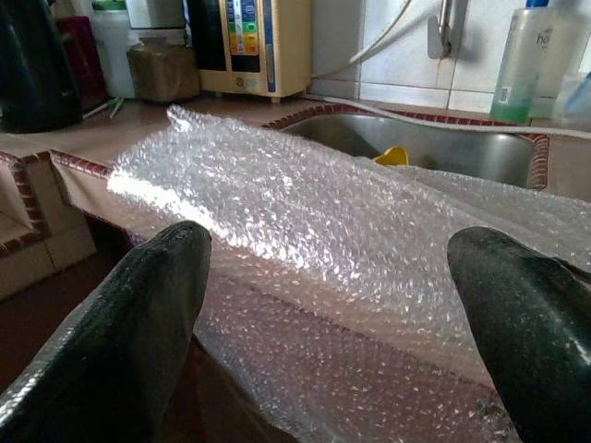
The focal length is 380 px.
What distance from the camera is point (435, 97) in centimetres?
73.8

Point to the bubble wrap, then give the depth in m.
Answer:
(305,212), 0.309 m

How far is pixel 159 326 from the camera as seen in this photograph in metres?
0.068

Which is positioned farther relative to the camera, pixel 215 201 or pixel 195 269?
pixel 215 201

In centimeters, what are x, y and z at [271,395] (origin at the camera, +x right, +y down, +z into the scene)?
(-2.7, 23.4, 47.9)

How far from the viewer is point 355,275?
10.43 inches

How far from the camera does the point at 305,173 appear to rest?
34.7cm

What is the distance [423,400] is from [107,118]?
69.9cm

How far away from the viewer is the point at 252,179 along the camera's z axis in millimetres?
358

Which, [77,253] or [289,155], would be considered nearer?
[289,155]

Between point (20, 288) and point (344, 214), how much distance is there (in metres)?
0.506

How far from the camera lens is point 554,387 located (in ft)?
0.202

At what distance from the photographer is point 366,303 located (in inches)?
10.30

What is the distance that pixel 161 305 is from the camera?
0.226ft

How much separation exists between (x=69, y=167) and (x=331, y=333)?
0.426m

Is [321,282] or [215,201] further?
[215,201]

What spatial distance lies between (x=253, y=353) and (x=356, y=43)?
2.136 ft

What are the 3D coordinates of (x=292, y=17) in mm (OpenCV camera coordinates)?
(-1, -385, 715)
